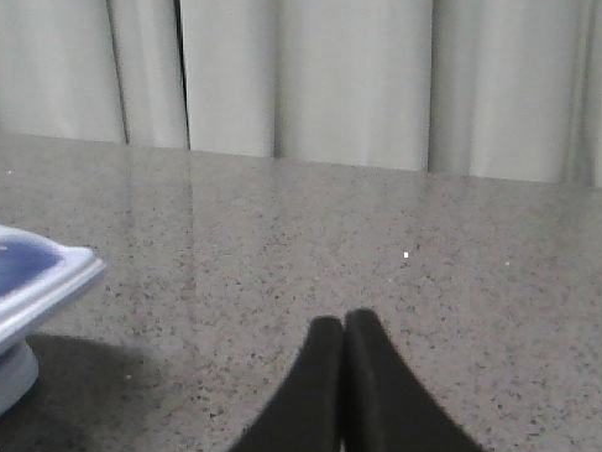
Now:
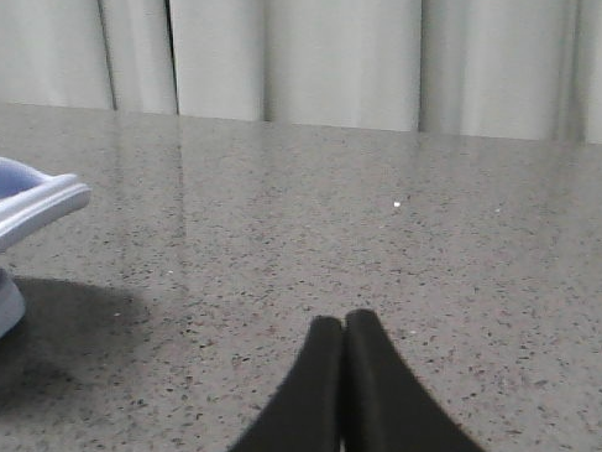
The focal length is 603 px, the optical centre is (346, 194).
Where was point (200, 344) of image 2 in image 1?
[211, 413]
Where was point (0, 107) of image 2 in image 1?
[14, 138]
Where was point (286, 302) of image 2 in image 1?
hidden
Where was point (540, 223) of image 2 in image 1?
[550, 279]
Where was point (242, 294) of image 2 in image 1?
[252, 355]
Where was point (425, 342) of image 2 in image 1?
hidden
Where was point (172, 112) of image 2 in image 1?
[183, 146]
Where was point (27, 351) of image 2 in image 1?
[40, 417]
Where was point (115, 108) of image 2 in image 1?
[126, 141]
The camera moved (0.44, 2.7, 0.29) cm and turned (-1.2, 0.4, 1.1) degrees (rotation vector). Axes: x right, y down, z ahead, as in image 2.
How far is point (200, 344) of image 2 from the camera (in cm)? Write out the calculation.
In image 1: (211, 413)
Lens distortion: small
Corrected for the turn = (211, 413) rotated by (1.2, -0.4, -1.1) degrees = (212, 402)
Parallax in y = 402 - 344 = 58 px
Pixels from centre = 402 - 194 = 208 px
Depth = (focal length × move down - pixels from centre × move ahead) / parallax = (603 × 2.7 - 208 × 0.29) / 58 = (1628.1 - 60.32) / 58 = 1567.78 / 58 = 27.0 cm
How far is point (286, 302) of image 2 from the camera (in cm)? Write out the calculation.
In image 1: hidden, so can't triangulate
Depth by eye ≈ 31.2 cm
